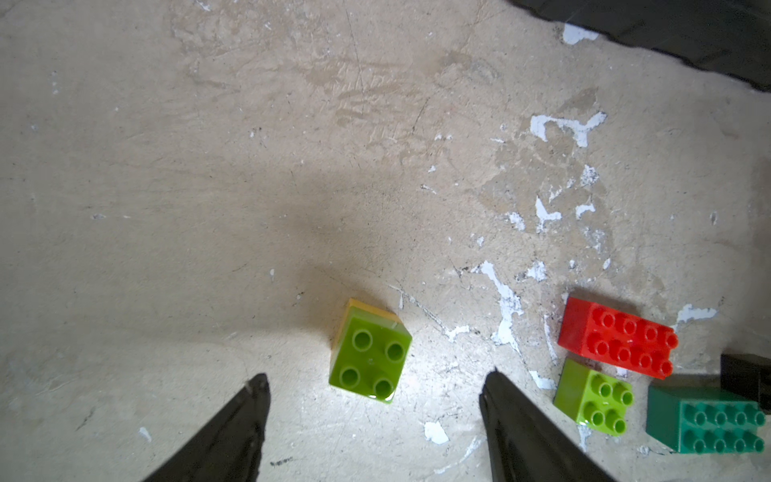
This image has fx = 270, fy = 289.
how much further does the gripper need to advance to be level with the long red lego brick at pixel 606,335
6.0 centimeters
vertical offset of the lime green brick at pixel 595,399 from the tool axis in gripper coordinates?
6.8 centimeters down
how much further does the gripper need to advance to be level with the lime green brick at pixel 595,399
4.2 centimeters
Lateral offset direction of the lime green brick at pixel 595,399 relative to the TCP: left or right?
Right
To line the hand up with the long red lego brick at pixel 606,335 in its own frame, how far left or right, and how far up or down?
13.8 centimeters to the right and 3.8 centimeters down
